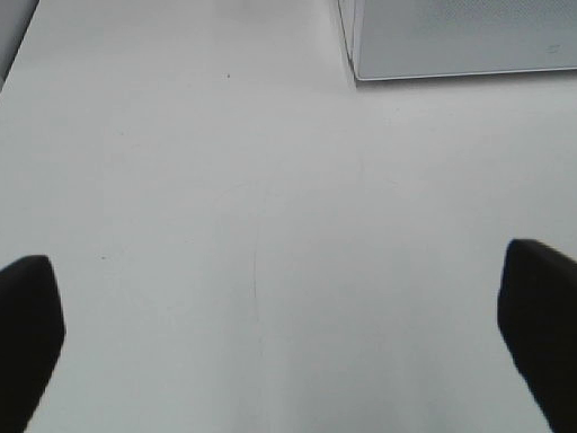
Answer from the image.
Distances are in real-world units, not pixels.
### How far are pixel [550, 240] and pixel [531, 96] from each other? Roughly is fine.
The segment joining pixel [550, 240] and pixel [531, 96] has a length of 6 in.

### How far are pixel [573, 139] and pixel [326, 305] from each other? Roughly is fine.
The segment joining pixel [573, 139] and pixel [326, 305] has a length of 11 in.

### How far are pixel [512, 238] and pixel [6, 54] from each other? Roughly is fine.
The segment joining pixel [512, 238] and pixel [6, 54] has a length of 21 in.

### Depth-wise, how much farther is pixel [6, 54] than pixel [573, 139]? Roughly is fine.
Taking pixel [573, 139] as the reference, pixel [6, 54] is farther away by 4 in.

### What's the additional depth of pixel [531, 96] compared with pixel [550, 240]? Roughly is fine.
From the camera, pixel [531, 96] is more distant than pixel [550, 240] by 4 in.

